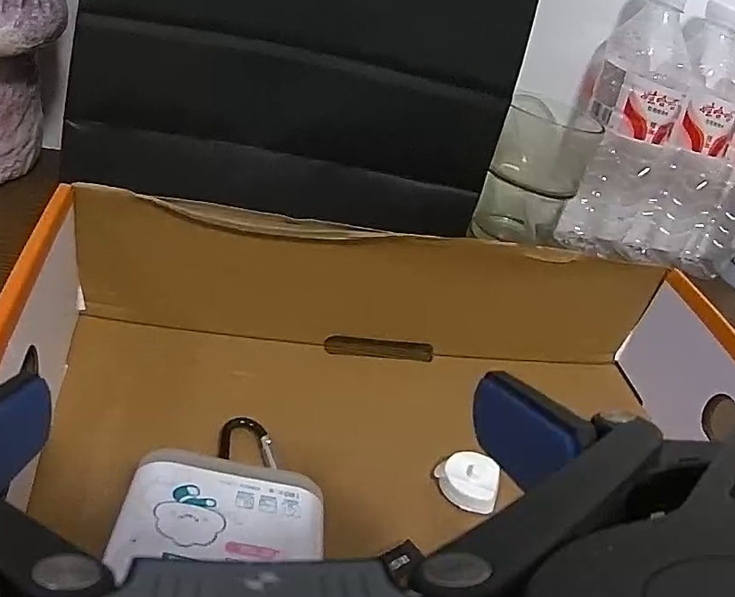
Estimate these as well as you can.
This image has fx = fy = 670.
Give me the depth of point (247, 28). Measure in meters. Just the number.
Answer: 0.335
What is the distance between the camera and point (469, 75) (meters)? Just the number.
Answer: 0.361
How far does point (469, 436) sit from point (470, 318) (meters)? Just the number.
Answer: 0.065
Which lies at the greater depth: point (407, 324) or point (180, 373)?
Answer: point (407, 324)
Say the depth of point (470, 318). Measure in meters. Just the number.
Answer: 0.345
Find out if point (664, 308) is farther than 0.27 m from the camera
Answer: Yes
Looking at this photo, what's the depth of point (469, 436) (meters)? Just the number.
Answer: 0.310
